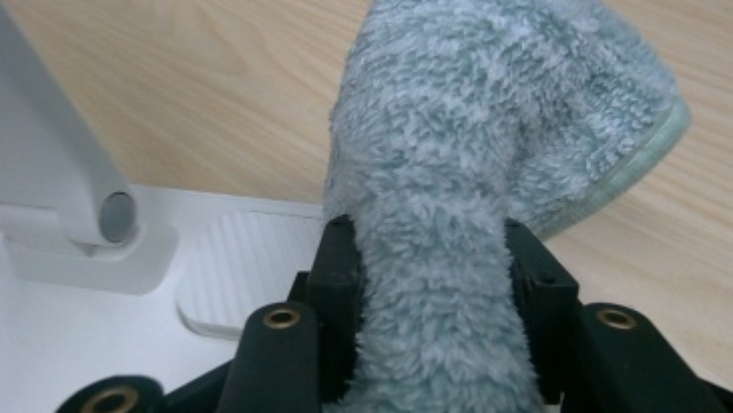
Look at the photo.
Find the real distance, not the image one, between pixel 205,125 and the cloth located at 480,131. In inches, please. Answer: My estimate is 5.5 in.
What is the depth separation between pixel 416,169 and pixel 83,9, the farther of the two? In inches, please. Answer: by 6.7 in
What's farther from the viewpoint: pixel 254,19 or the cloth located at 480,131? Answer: The farther one is pixel 254,19.
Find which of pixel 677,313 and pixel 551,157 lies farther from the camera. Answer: That's pixel 677,313.
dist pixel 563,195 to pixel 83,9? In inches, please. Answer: The distance is about 10.8 in.
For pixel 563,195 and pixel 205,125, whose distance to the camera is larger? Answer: Pixel 205,125 is further away.
